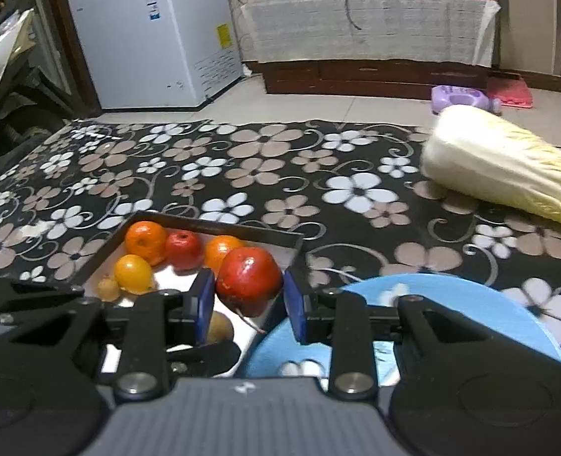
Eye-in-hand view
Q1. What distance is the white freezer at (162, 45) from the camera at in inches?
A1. That's 65.9 inches.

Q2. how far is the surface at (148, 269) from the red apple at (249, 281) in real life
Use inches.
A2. Around 7.6 inches, point to point.

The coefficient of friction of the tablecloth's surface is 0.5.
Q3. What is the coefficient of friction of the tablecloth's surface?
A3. The coefficient of friction of the tablecloth's surface is 0.5.

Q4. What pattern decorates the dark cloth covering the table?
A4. The cloth bears a floral pattern with curling stems.

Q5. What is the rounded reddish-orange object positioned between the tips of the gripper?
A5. It is a piece of round fruit, or a replica of one.

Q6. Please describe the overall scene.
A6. A black gripper holds a round reddish-orange item above a table covered with a flowered cloth. A dark-rimmed tray of assorted round produce and a blue plate are on the table, and a pale elongated object lies toward the right. Behind the table are a tiled floor and a light-coloured appliance or cabinet.

